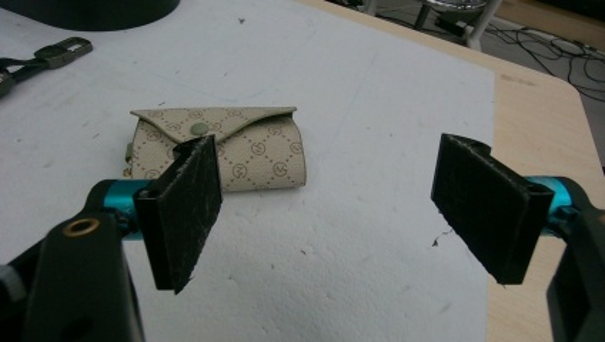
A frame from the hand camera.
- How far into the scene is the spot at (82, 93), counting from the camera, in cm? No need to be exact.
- 23 centimeters
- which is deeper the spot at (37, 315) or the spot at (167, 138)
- the spot at (167, 138)
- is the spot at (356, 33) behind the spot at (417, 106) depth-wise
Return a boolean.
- true
